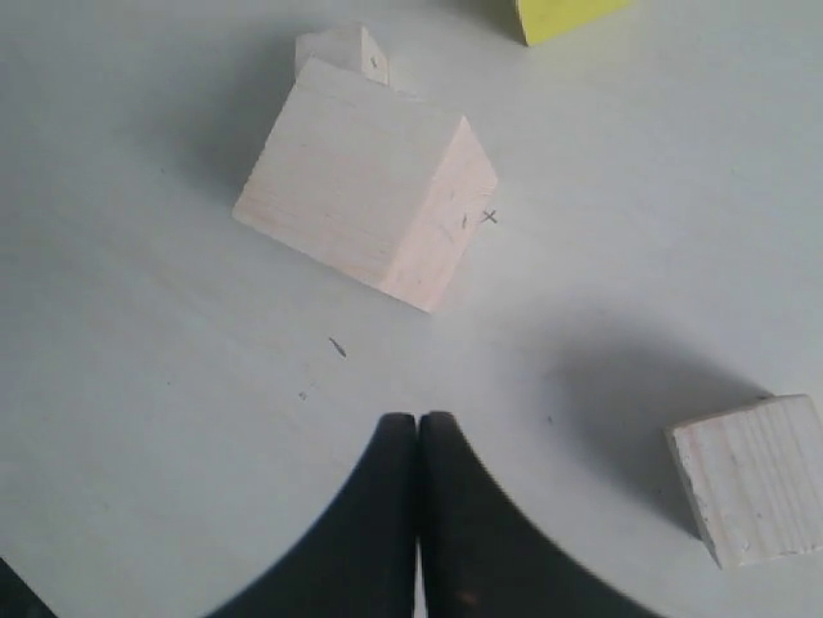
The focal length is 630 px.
Which gripper side, right or left, should face away from the yellow cube seen at 544,18 for a sideways push, as the camera sees it? left
To crop this photo so the small cube seen at 750,462 is cut out but the yellow cube seen at 544,18 stays in, which side should be trimmed: left or right? right
Gripper's trailing side when heading for the small cube seen at 750,462, camera view: right or left? left
